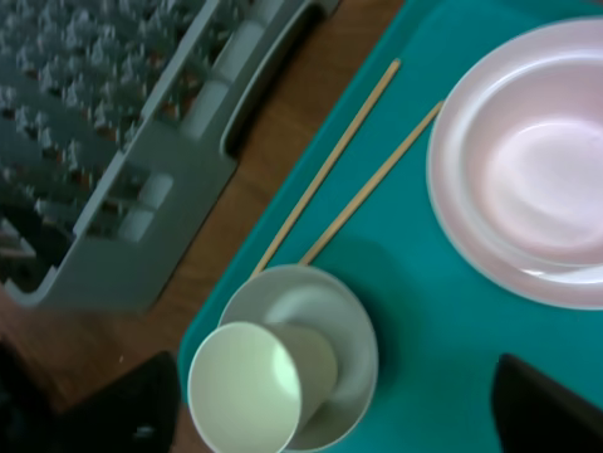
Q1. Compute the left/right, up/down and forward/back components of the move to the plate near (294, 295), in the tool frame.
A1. left by 3.2 centimetres, down by 10.6 centimetres, forward by 18.9 centimetres

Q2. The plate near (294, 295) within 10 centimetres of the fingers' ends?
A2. no

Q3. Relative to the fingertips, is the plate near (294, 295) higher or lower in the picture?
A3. higher

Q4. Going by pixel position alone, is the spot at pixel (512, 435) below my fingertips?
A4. yes

